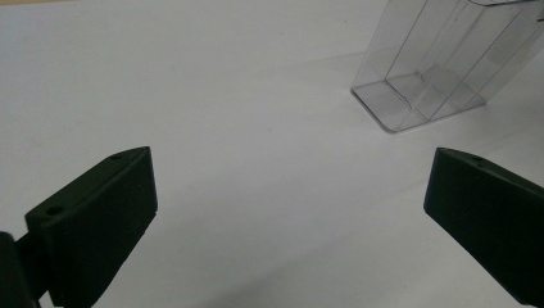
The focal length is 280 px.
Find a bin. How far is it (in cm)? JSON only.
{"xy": [443, 71], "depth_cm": 18.0}
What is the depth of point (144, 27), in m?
0.268
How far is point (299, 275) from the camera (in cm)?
14.9
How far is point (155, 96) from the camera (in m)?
0.214
